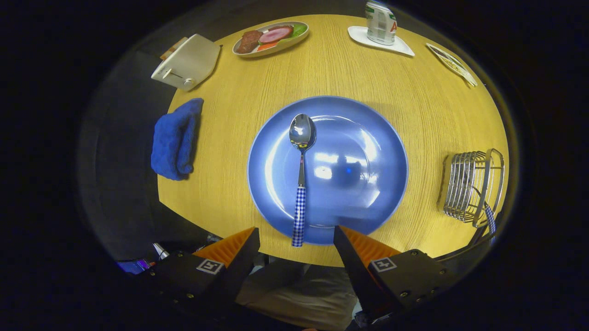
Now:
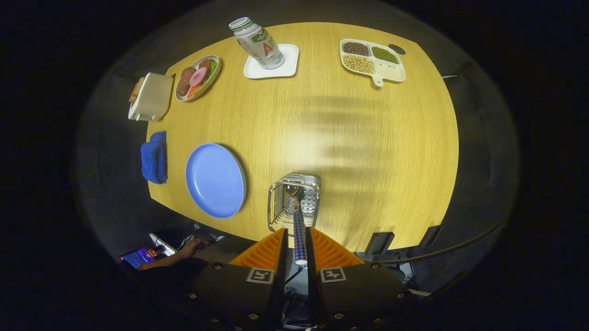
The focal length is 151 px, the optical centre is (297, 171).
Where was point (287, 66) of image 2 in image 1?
[399, 48]
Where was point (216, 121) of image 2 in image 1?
[320, 77]
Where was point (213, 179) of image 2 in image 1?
[314, 169]
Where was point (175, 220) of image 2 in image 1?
[188, 232]
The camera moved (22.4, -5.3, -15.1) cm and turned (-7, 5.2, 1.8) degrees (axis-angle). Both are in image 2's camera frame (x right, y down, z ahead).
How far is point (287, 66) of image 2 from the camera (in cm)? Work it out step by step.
Same point in image 1: (399, 48)
Lens distortion: too large to triangulate
Depth by eye ~ 26.8 cm
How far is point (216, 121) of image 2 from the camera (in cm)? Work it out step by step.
Same point in image 1: (320, 77)
Lens distortion: too large to triangulate
Depth by eye ~ 33.2 cm
